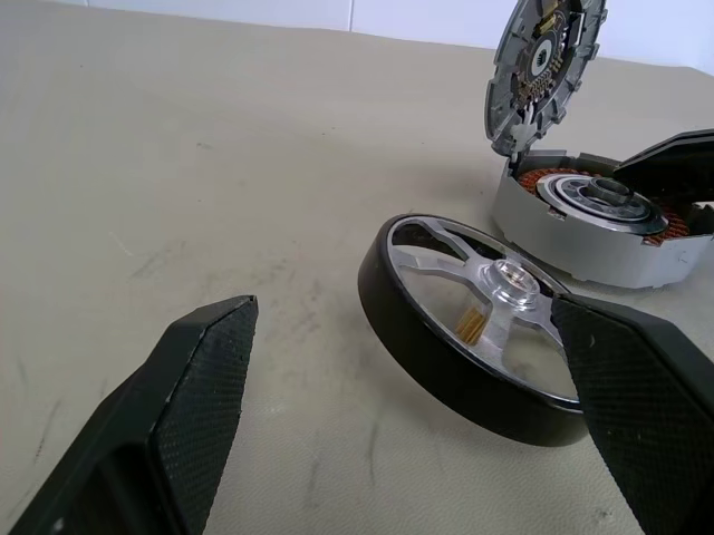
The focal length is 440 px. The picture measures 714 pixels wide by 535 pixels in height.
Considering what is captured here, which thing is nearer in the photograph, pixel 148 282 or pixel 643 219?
pixel 148 282

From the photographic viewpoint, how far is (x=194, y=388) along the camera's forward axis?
0.067 m

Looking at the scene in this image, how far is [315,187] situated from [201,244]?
0.076 m

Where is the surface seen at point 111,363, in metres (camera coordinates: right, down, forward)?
(-0.074, 0.026, 0.128)

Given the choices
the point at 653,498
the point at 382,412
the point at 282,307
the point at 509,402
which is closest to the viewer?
the point at 653,498

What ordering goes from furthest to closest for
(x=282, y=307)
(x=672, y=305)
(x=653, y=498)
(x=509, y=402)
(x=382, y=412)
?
(x=672, y=305)
(x=282, y=307)
(x=382, y=412)
(x=509, y=402)
(x=653, y=498)

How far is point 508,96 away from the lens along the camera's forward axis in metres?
0.193

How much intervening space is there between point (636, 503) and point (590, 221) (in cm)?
13.2

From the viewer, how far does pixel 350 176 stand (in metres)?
0.252

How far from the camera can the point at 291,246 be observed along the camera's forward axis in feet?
0.616

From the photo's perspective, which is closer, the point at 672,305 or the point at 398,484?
the point at 398,484

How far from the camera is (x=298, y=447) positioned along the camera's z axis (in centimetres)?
11.4

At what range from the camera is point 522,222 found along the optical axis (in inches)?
7.69

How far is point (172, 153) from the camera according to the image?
0.253 metres

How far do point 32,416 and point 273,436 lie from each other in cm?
6.3

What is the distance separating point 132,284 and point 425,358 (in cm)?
11.3

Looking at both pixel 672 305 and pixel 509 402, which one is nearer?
pixel 509 402

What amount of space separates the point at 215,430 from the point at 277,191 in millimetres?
169

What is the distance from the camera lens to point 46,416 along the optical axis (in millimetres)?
113

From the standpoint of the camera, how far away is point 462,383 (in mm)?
102

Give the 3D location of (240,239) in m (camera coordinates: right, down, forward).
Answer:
(-0.052, -0.015, 0.188)

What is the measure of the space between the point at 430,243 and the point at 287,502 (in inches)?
3.52

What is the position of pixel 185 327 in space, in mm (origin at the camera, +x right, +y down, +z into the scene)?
(-30, 9, 76)
